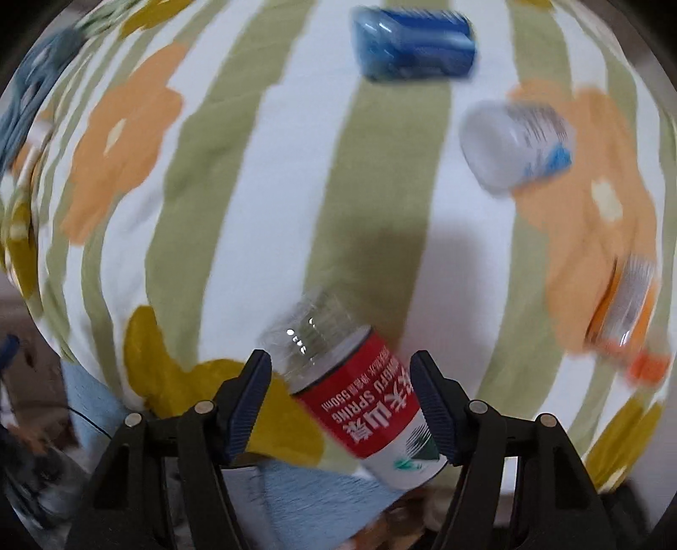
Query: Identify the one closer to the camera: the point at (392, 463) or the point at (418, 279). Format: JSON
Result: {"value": "point at (392, 463)"}
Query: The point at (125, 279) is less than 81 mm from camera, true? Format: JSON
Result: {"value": false}
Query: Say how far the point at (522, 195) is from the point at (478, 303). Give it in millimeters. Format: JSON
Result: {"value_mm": 87}
